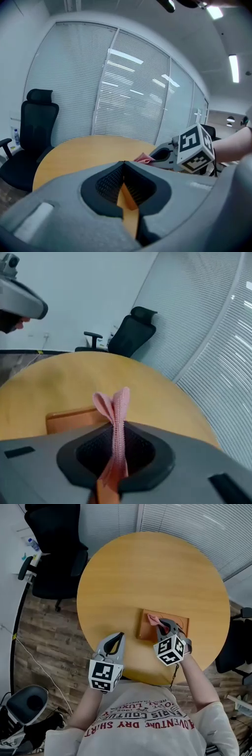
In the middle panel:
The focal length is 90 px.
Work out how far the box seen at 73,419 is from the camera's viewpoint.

5.6 in

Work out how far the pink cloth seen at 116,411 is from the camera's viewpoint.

3.9 in

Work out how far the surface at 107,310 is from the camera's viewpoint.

51.7 in

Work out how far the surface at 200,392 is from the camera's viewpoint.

25.3 in

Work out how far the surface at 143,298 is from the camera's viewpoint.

41.7 in

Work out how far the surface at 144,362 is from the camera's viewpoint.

44.9 in

